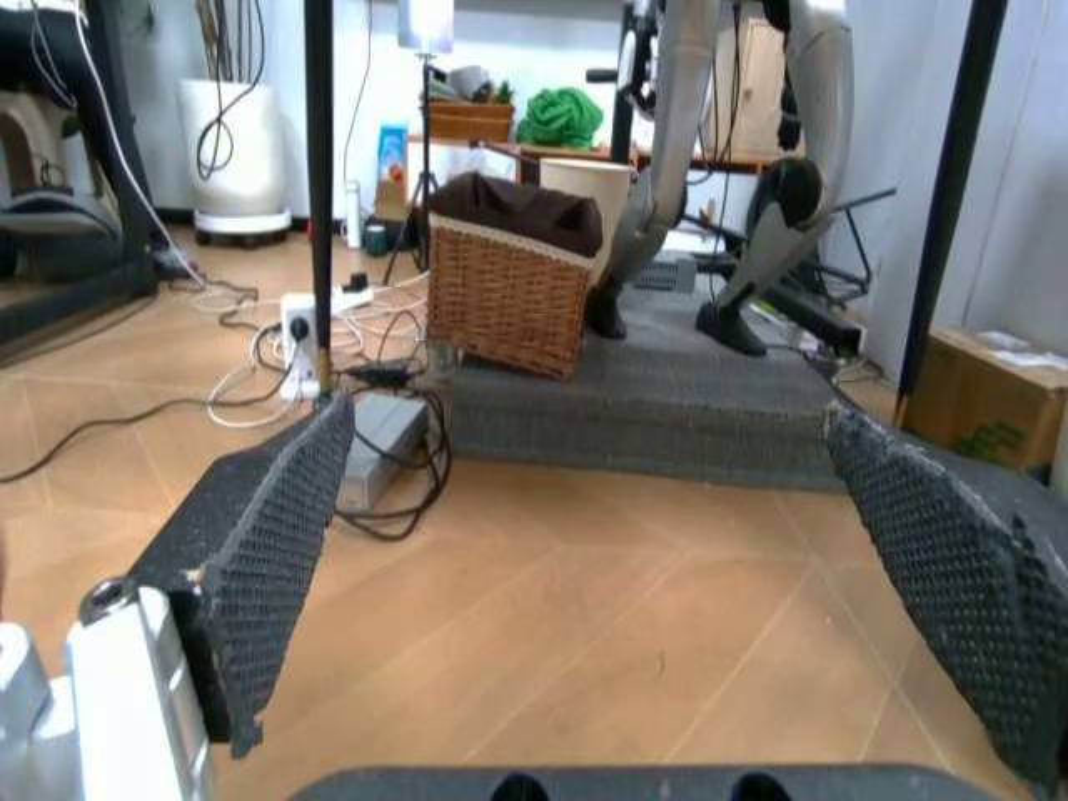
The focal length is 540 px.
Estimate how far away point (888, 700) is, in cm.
64.0
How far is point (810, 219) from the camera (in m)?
1.056
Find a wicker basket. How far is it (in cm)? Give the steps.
Pixel: (506, 291)
Opposite edges: (430, 280), (583, 318)
Size in the image = sqrt((583 - 430)^2 + (318 - 280)^2) = 158 px
Real size: about 28.8 cm
Distance = focal length * real size / size in the image = 540 * 28.8 / 158 = 98.4 cm
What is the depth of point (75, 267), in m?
1.628
